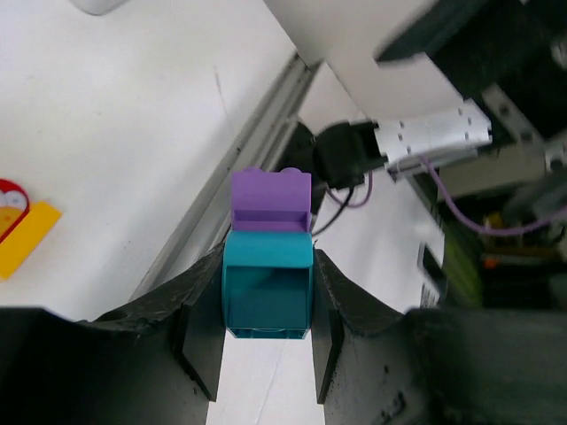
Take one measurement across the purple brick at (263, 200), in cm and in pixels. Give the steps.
Real span ≈ 3.1 cm
Opposite edges: (231, 200), (310, 200)
Apparent span = 310 − 231 = 79 px
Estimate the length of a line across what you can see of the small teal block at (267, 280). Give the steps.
Real span ≈ 4.0 cm
Opposite edges: (266, 337), (268, 233)
Apparent span = √((268 − 266)² + (337 − 233)²) = 104 px
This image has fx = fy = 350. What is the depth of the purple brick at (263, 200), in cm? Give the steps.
Distance = focal length × real span ÷ apparent span = 350 × 3.1 ÷ 79 = 13.7 cm
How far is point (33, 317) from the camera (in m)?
0.037
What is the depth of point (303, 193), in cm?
13.5
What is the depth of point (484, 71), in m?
0.196
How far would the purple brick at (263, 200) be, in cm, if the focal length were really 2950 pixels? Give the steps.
Distance = focal length × real span ÷ apparent span = 2950 × 3.1 ÷ 79 = 115.8 cm
